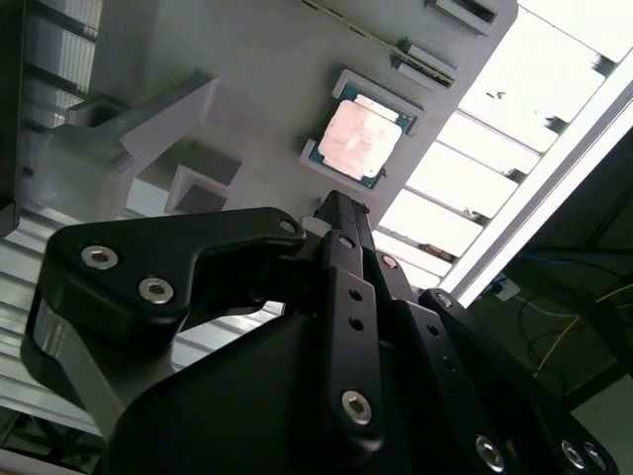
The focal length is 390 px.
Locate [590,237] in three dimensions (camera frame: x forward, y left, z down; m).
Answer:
(1.179, -0.840, 0.004)

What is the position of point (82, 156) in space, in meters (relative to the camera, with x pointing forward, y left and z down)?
(0.130, 0.078, -0.026)

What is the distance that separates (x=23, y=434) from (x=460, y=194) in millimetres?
2520

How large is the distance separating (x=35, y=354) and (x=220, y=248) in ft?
0.139

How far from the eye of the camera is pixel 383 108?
23.7 centimetres

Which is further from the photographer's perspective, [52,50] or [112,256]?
[52,50]

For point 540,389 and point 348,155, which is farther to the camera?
point 348,155

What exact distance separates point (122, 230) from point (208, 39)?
7.69 inches

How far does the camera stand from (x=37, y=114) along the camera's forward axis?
272mm

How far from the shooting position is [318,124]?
25.7 centimetres

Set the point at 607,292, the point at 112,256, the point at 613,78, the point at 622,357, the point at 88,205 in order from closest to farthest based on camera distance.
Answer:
1. the point at 112,256
2. the point at 88,205
3. the point at 613,78
4. the point at 622,357
5. the point at 607,292

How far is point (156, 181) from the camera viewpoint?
11.41 inches

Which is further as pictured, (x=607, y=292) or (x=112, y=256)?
(x=607, y=292)

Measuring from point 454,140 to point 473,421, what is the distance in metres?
0.227

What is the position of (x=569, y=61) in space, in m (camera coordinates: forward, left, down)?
(0.236, -0.155, -0.106)

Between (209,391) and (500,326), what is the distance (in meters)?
1.572

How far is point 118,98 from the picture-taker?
25.7 centimetres

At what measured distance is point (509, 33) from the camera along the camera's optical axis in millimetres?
229

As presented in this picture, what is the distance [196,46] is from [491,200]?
22.6 centimetres

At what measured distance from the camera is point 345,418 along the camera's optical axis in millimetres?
60

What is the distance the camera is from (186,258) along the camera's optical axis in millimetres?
82

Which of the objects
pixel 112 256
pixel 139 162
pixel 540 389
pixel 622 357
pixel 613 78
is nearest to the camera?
pixel 112 256

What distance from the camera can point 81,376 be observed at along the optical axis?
69mm
